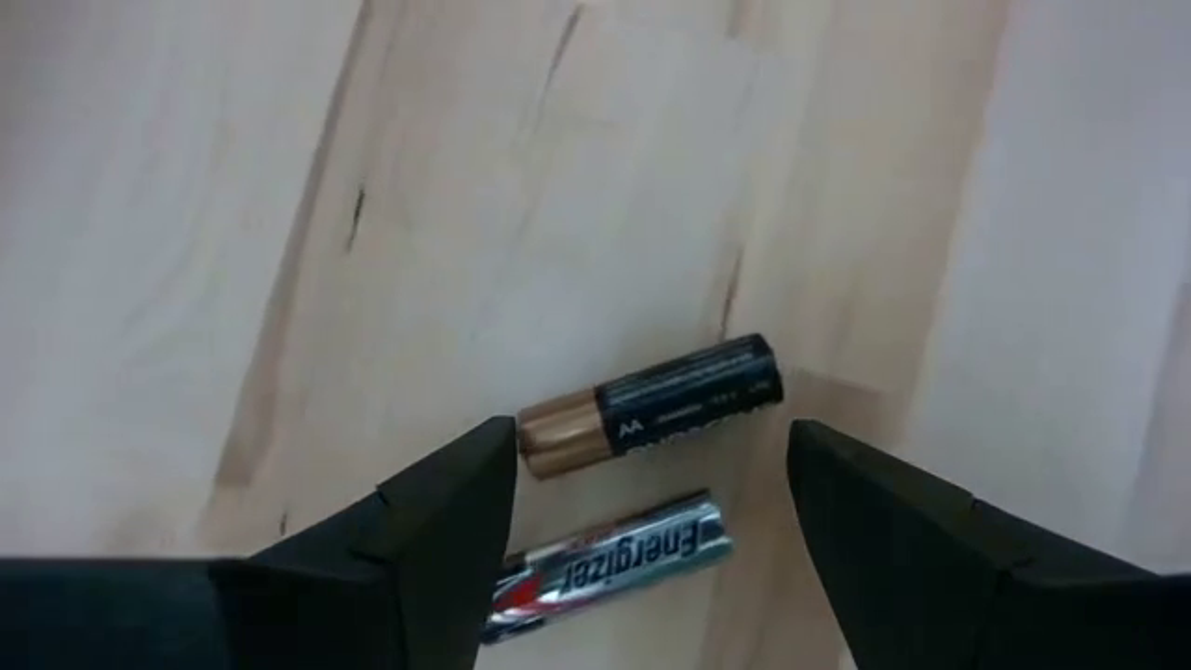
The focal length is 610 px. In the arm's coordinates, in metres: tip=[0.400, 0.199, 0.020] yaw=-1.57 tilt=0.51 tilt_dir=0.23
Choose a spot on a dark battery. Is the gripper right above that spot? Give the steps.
Dark battery: pixel (650, 402)
Spot straight below the gripper: (657, 446)
Gap right in the picture ≈ -0.001 m
Gap up in the picture ≈ 0.008 m
Picture right, in the arm's axes = (cos(yaw), sin(yaw)) = (cos(-1.57), sin(-1.57)) = (0.001, -1.000)
Picture up, in the arm's axes = (-sin(yaw), cos(yaw)) = (1.000, 0.001)
Move = gap right × picture right + gap up × picture up = -0.001 × (0.001, -1.000) + 0.008 × (1.000, 0.001) = (0.008, 0.001) m
Target = tip + move = (0.400, 0.199) + (0.008, 0.001) = (0.408, 0.200) m
Distance to move = √(0.008² + 0.001²) = 0.008 m
Lined up (within 0.02 m)? 0.008 < 0.02, so yes
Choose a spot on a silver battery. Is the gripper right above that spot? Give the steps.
Silver battery: pixel (609, 562)
Spot straight below the gripper: (657, 446)
Gap right in the picture ≈ -0.009 m
Gap up in the picture ≈ -0.022 m
Picture right, in the arm's axes = (cos(yaw), sin(yaw)) = (cos(-1.57), sin(-1.57)) = (0.001, -1.000)
Picture up, in the arm's axes = (-sin(yaw), cos(yaw)) = (1.000, 0.001)
Move = gap right × picture right + gap up × picture up = -0.009 × (0.001, -1.000) + (-0.022) × (1.000, 0.001) = (-0.022, 0.009) m
Target = tip + move = (0.400, 0.199) + (-0.022, 0.009) = (0.378, 0.208) m
Distance to move = √((-0.022)² + 0.009²) = 0.024 m
Lined up (within 0.02 m)? 0.024 ≥ 0.02, so no
